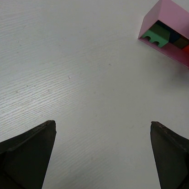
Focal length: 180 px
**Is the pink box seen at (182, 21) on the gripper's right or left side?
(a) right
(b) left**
a

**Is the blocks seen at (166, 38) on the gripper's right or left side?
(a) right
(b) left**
a

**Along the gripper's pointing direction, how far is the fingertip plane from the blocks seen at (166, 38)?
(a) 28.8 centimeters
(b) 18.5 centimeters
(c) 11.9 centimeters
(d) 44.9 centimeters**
a

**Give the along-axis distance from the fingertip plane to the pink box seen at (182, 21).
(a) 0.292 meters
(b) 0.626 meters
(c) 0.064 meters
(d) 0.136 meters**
a

